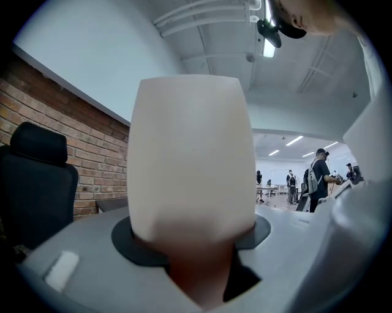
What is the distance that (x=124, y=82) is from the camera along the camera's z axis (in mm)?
518

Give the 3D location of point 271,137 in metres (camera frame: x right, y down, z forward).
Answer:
(4.172, -0.941, 4.123)

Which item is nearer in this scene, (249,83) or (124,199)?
(124,199)

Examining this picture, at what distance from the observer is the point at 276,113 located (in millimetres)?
1600

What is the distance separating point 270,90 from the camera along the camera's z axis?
1730 mm

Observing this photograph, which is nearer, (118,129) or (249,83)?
(118,129)

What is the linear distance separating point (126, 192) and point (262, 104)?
2989 millimetres

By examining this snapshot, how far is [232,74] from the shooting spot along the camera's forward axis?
1.64m

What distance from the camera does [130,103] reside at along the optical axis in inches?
24.47

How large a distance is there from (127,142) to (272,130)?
8.212ft

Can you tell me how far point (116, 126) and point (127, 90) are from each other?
12.70 inches

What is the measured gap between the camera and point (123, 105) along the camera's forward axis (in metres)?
0.57

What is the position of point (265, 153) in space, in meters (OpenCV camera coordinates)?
(4.666, -0.089, 5.164)

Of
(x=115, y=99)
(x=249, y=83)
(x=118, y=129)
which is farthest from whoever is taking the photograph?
(x=249, y=83)

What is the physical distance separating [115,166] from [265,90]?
10.935 ft

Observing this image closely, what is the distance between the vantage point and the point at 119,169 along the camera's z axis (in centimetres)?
69.4

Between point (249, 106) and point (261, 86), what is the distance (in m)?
0.88

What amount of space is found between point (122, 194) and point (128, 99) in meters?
0.85

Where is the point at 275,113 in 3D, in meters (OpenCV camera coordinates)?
(1.846, -0.946, 1.614)

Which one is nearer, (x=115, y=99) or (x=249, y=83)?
(x=115, y=99)

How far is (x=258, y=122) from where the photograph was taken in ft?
5.63

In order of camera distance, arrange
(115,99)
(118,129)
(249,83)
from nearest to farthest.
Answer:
1. (115,99)
2. (118,129)
3. (249,83)

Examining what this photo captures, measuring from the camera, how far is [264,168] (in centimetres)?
519.6
